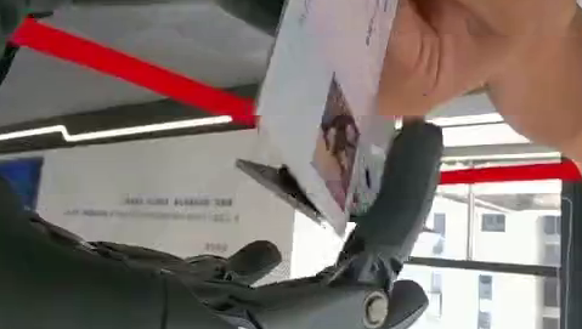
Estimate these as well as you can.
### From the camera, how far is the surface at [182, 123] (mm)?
4216 mm

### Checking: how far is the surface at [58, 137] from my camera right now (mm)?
5096 mm

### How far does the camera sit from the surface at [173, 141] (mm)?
4180 mm

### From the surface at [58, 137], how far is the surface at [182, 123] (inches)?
62.3 in

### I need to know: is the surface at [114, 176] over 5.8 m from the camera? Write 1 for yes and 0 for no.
0

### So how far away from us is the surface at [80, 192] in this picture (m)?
4.627 m

